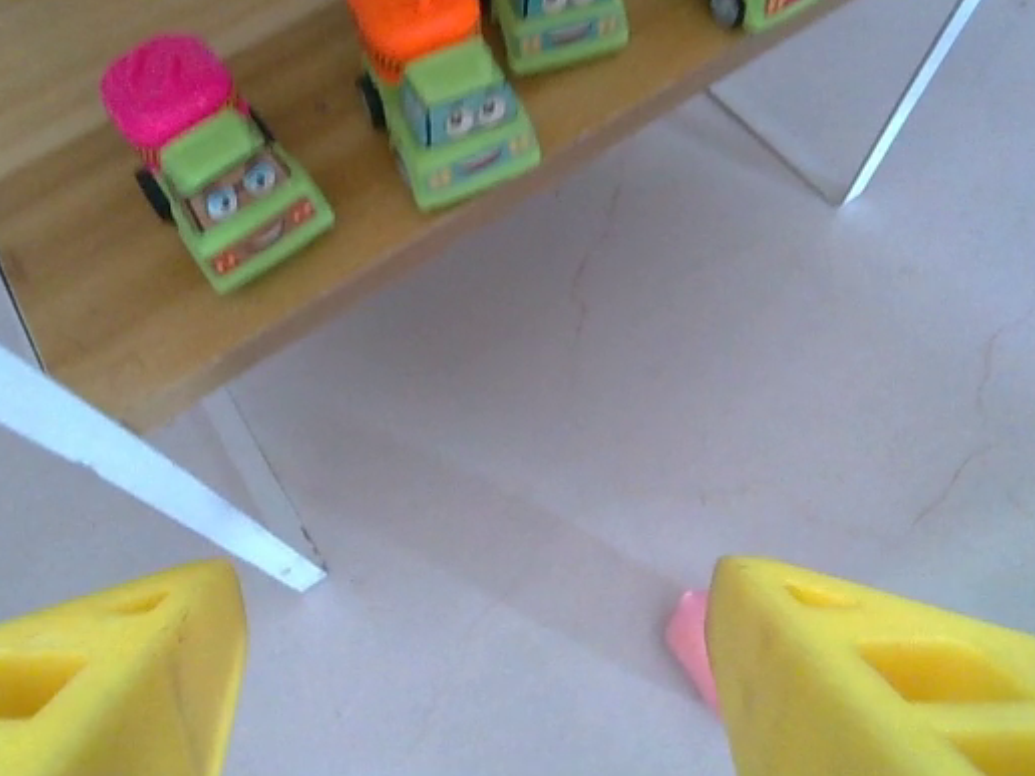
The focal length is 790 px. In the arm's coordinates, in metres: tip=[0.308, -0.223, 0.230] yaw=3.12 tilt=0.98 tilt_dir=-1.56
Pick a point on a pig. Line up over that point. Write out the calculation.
Pig: at (686, 638)
Going straight down, the gripper lands at: (510, 710)
Gap right in the image: about 0.060 m
Gap up in the image: about 0.019 m
Image right, in the arm's axes = (cos(yaw), sin(yaw)) = (cos(3.12), sin(3.12)) = (-1.000, 0.022)
Image up, in the arm's axes = (-sin(yaw), cos(yaw)) = (-0.022, -1.000)
Move = gap right * image right + gap up * image up = 0.060 * (-1.000, 0.022) + 0.019 * (-0.022, -1.000) = (-0.060, -0.018) m
New position = tip + move = (0.308, -0.223) + (-0.060, -0.018) = (0.248, -0.241) m
Length of the move = sqrt((-0.060)^2 + (-0.018)^2) = 0.063 m
Lined up before the move (within 0.02 m)? 0.063 >= 0.02, so no
